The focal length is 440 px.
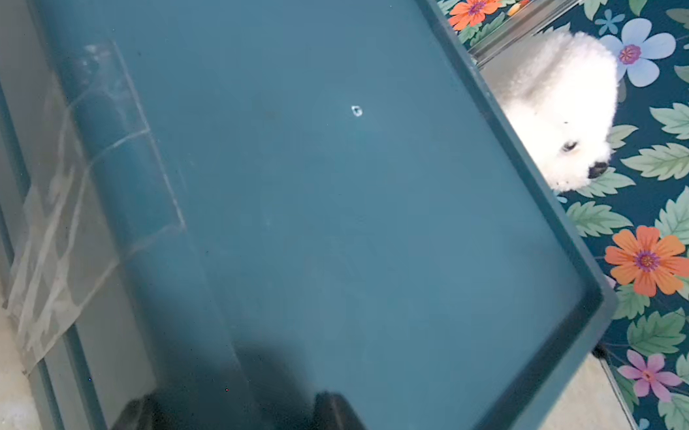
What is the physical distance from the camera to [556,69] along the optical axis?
0.387 metres

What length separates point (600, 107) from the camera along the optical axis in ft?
1.299

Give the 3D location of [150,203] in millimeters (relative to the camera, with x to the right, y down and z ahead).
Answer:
(-40, -2, 83)

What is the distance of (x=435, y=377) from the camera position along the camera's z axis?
0.447 ft

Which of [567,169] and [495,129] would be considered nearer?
[495,129]

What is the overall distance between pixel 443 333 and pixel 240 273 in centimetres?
6.9

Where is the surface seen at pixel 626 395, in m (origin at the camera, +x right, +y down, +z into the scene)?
(0.380, 0.232, 0.757)

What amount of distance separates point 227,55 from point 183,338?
8.2cm

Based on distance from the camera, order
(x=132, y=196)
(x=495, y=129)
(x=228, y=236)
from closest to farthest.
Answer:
1. (x=132, y=196)
2. (x=228, y=236)
3. (x=495, y=129)

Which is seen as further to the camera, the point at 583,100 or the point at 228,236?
the point at 583,100

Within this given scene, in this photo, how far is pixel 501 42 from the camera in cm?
78.0

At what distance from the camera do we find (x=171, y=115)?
0.350ft

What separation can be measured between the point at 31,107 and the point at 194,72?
0.145 feet

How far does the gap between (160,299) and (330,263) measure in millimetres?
55

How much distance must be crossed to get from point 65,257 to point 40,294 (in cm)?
4.2

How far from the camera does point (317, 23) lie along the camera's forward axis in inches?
6.35

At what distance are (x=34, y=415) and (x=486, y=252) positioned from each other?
25.2cm

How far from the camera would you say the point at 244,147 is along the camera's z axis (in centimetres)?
11.9

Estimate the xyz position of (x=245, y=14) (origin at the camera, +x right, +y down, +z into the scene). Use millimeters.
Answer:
(-33, -62, 137)

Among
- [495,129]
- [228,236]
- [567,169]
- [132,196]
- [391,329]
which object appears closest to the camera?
[132,196]

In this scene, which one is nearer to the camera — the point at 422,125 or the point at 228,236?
the point at 228,236

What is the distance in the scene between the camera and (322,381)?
0.107 m

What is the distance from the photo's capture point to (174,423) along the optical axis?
0.075 m
